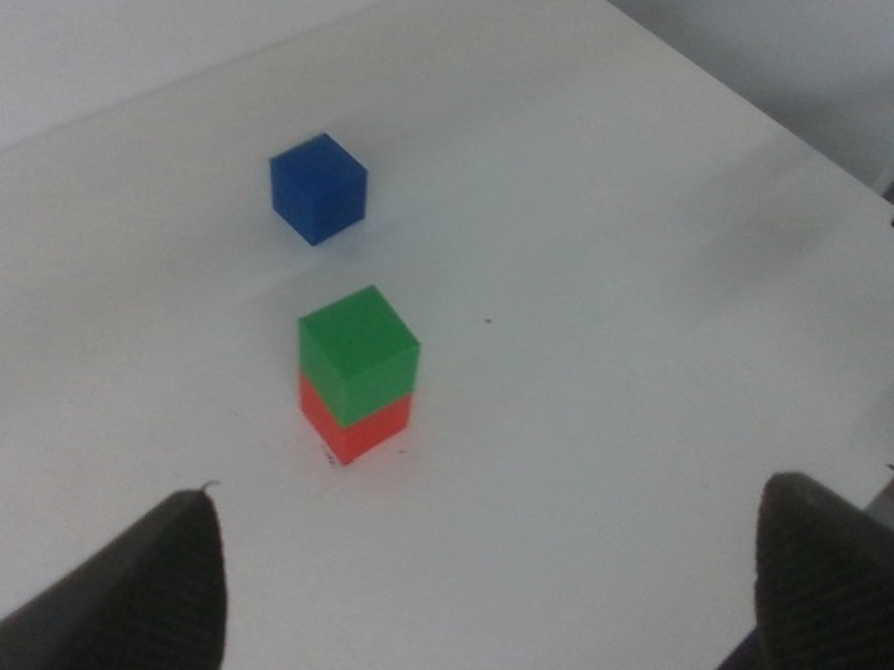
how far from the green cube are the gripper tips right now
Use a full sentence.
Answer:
Distance from the claw tips to the green cube is estimated at 0.369 meters.
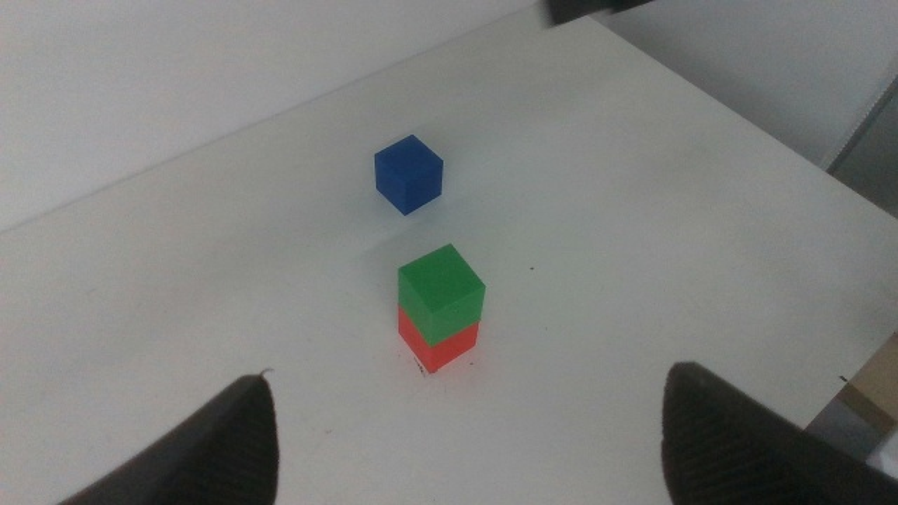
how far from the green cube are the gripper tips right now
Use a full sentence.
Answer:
Distance from the claw tips to the green cube is estimated at 0.366 meters.
